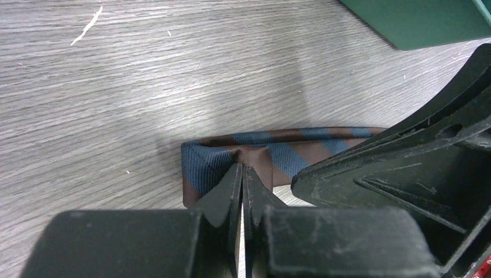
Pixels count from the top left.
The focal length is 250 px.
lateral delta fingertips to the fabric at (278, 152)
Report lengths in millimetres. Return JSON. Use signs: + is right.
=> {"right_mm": 28}
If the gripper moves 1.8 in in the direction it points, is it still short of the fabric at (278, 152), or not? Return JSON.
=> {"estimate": false}
